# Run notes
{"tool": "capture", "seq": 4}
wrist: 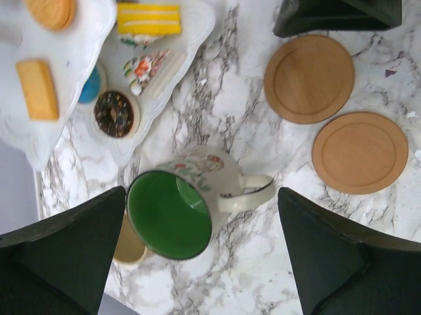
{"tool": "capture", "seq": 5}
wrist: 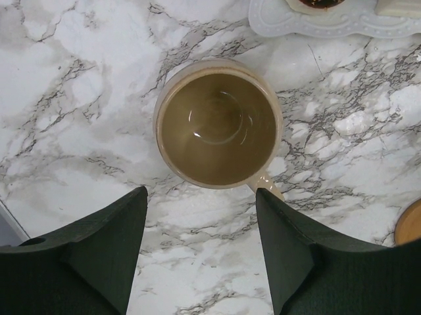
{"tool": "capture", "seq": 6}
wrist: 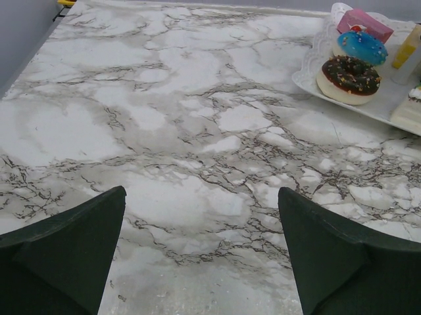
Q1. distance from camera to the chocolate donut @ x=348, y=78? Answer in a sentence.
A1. The picture puts the chocolate donut @ x=348, y=78 at a depth of 27.9 cm.

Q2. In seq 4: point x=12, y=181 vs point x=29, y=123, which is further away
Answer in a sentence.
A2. Seen from the camera, of point x=12, y=181 and point x=29, y=123 the further one is point x=12, y=181.

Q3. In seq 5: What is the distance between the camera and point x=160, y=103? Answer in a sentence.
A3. Seen from the camera, point x=160, y=103 lies at a depth of 17.5 cm.

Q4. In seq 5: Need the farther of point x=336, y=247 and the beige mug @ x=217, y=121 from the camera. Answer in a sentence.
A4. When point x=336, y=247 and the beige mug @ x=217, y=121 are compared by camera distance, the farther is the beige mug @ x=217, y=121.

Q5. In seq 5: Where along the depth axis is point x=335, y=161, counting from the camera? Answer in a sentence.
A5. From where the picture was taken, point x=335, y=161 is about 27.6 cm away.

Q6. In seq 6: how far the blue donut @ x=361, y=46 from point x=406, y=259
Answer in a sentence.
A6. As the crow flies, the blue donut @ x=361, y=46 to point x=406, y=259 is 34.3 cm.

